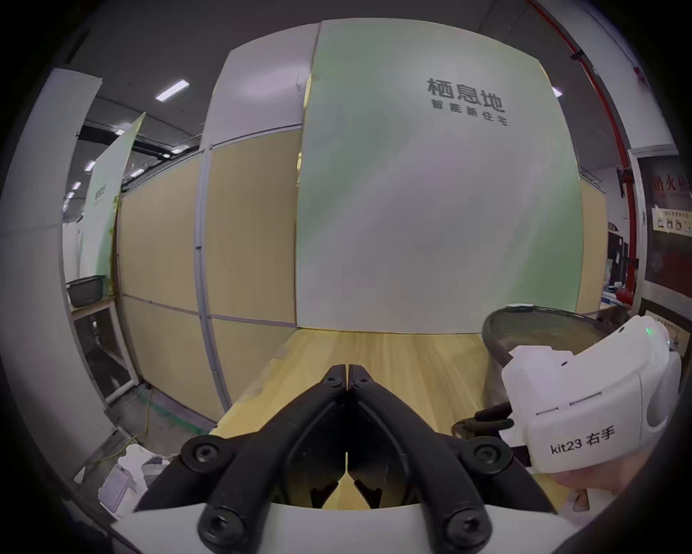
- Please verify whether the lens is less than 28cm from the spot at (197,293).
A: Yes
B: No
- B
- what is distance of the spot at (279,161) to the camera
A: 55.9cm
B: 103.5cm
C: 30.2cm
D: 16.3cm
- A
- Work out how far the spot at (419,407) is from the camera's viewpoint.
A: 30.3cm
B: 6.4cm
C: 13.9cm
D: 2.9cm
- A
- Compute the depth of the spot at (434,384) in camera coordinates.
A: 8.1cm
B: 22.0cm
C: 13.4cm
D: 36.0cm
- D
